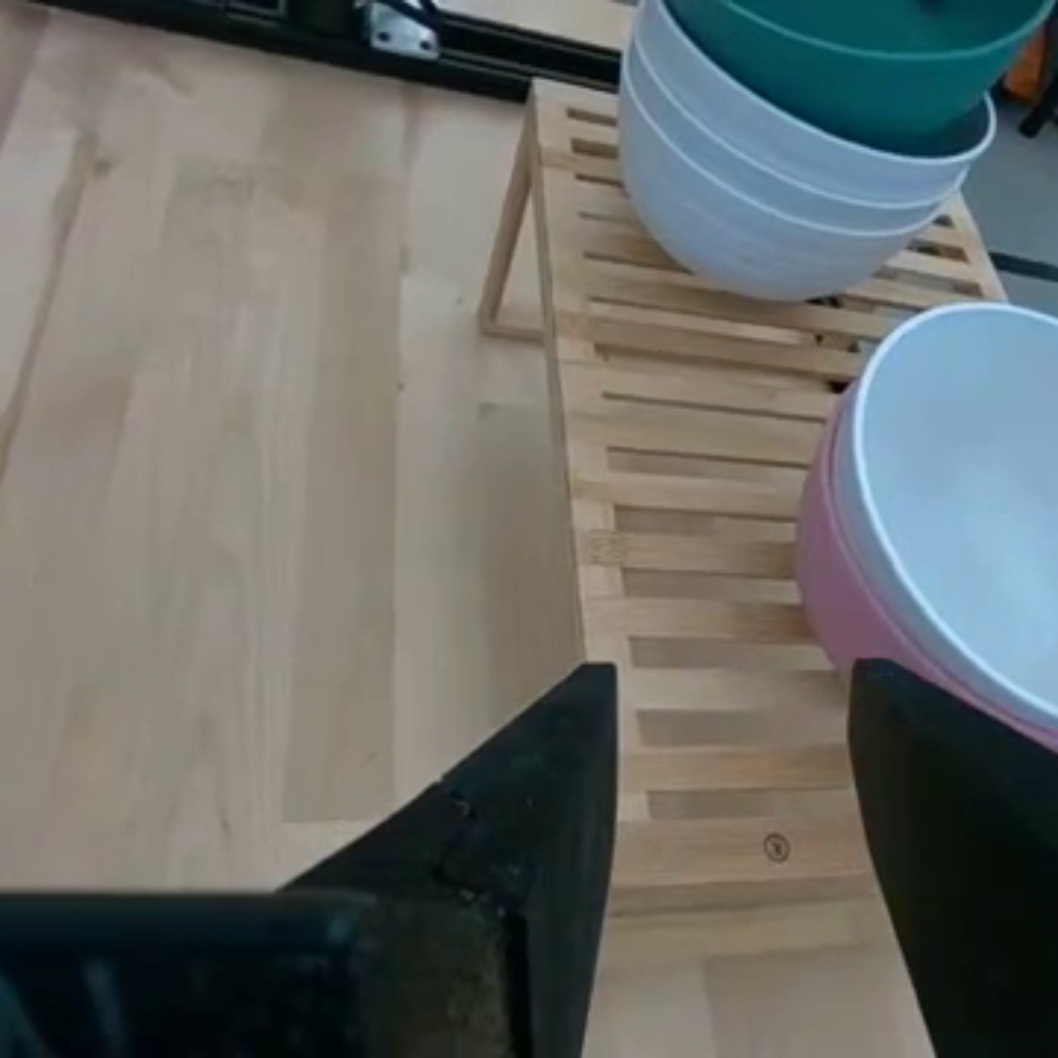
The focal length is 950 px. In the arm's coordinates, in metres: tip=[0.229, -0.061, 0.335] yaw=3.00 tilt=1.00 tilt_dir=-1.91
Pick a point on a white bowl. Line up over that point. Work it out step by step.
White bowl: at (1041, 512)
Spot straight below the gripper: (414, 1055)
Offset right in the picture ~ 0.179 m
Offset up in the picture ~ 0.157 m
Picture right, in the arm's axes = (cos(yaw), sin(yaw)) = (cos(3.00), sin(3.00)) = (-0.990, 0.141)
Picture up, in the arm's axes = (-sin(yaw), cos(yaw)) = (-0.141, -0.990)
Move = offset right * picture right + offset up * picture up = 0.179 * (-0.990, 0.141) + 0.157 * (-0.141, -0.990) = (-0.199, -0.130) m
Target = tip + move = (0.229, -0.061) + (-0.199, -0.130) = (0.030, -0.191) m
Length of the move = sqrt((-0.199)**2 + (-0.130)**2) = 0.238 m
Lined up before the move (within 0.02 m)? 0.238 >= 0.02, so no
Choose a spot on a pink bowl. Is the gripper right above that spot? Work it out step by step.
Pink bowl: at (853, 627)
Spot straight below the gripper: (414, 1055)
Offset right in the picture ~ 0.094 m
Offset up in the picture ~ 0.094 m
Picture right, in the arm's axes = (cos(yaw), sin(yaw)) = (cos(3.00), sin(3.00)) = (-0.990, 0.141)
Picture up, in the arm's axes = (-sin(yaw), cos(yaw)) = (-0.141, -0.990)
Move = offset right * picture right + offset up * picture up = 0.094 * (-0.990, 0.141) + 0.094 * (-0.141, -0.990) = (-0.106, -0.080) m
Target = tip + move = (0.229, -0.061) + (-0.106, -0.080) = (0.123, -0.141) m
Length of the move = sqrt((-0.106)**2 + (-0.080)**2) = 0.133 m
Lined up (within 0.02 m)? 0.133 >= 0.02, so no
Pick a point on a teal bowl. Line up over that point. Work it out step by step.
Teal bowl: at (874, 69)
Spot straight below the gripper: (414, 1055)
Offset right in the picture ~ 0.081 m
Offset up in the picture ~ 0.258 m
Picture right, in the arm's axes = (cos(yaw), sin(yaw)) = (cos(3.00), sin(3.00)) = (-0.990, 0.141)
Picture up, in the arm's axes = (-sin(yaw), cos(yaw)) = (-0.141, -0.990)
Move = offset right * picture right + offset up * picture up = 0.081 * (-0.990, 0.141) + 0.258 * (-0.141, -0.990) = (-0.117, -0.244) m
Target = tip + move = (0.229, -0.061) + (-0.117, -0.244) = (0.112, -0.305) m
Length of the move = sqrt((-0.117)**2 + (-0.244)**2) = 0.271 m
Lined up before the move (within 0.02 m)? 0.271 >= 0.02, so no
